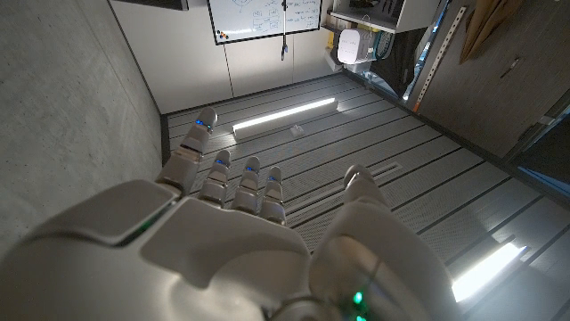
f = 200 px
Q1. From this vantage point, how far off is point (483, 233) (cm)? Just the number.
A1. 136.6

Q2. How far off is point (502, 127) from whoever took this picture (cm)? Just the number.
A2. 166.9

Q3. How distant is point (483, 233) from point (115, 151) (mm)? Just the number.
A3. 2323

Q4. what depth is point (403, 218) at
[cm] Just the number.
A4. 144.5

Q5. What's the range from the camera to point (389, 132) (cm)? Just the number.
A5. 208.3

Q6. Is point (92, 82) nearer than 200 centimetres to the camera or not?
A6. yep

